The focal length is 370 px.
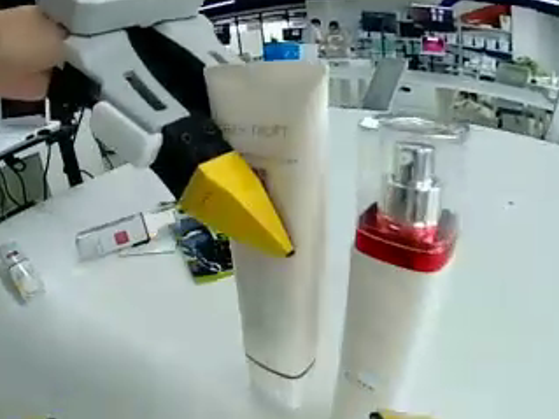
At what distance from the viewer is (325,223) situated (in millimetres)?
156

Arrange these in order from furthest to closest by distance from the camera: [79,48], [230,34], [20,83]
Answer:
1. [230,34]
2. [20,83]
3. [79,48]

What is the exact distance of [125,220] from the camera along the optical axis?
38.7 centimetres

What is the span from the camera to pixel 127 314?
0.283 metres

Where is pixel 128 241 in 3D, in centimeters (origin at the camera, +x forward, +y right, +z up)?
(38.7, -16.8, -3.3)

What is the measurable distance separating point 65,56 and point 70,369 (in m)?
0.218

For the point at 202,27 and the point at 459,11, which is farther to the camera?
the point at 459,11

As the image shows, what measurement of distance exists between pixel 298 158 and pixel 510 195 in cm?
48.7

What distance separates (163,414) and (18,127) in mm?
701

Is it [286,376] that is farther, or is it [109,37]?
[286,376]

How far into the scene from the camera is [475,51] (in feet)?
13.878

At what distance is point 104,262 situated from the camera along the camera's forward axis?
368 millimetres

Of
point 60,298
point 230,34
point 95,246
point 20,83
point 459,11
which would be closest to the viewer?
point 20,83

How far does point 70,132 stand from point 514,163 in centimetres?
88.4

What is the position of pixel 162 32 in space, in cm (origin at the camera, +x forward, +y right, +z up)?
(16.1, -5.3, 9.0)

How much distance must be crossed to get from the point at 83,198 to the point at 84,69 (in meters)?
0.505

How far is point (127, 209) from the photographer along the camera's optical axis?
50.1 centimetres

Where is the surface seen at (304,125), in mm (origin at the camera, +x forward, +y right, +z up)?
(134, 10, 31)

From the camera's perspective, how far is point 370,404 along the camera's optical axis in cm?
15.7

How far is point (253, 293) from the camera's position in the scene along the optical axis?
0.554 ft

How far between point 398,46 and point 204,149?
5.209 metres

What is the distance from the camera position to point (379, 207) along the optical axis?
136 mm

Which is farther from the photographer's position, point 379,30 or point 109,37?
point 379,30
